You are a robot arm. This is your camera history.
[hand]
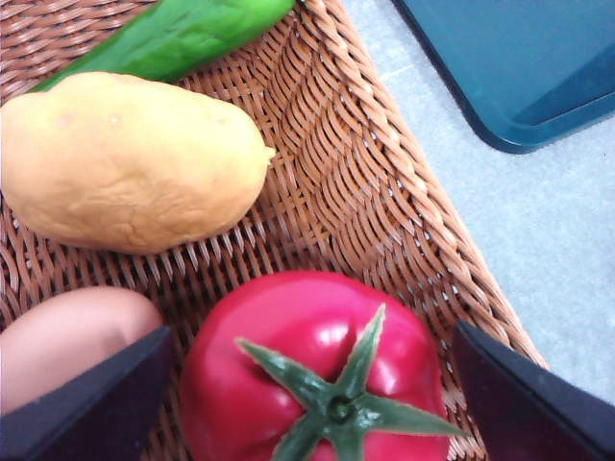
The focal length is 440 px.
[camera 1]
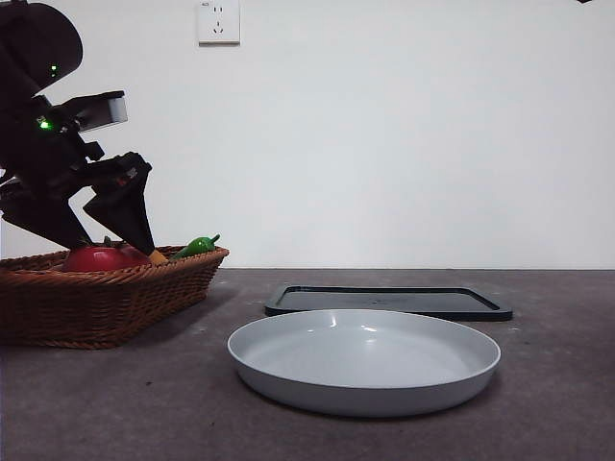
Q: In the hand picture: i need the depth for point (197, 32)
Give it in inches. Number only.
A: 6.9
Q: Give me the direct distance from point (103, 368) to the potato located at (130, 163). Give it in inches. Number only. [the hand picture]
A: 2.8
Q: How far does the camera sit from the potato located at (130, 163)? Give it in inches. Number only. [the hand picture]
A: 5.6
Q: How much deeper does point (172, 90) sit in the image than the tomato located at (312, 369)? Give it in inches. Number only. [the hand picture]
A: 1.6
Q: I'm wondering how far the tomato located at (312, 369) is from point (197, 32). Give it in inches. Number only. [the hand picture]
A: 5.4
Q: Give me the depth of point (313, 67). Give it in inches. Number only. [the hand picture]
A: 7.2
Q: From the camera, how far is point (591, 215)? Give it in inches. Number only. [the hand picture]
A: 8.8
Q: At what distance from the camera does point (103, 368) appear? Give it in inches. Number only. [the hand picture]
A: 3.8
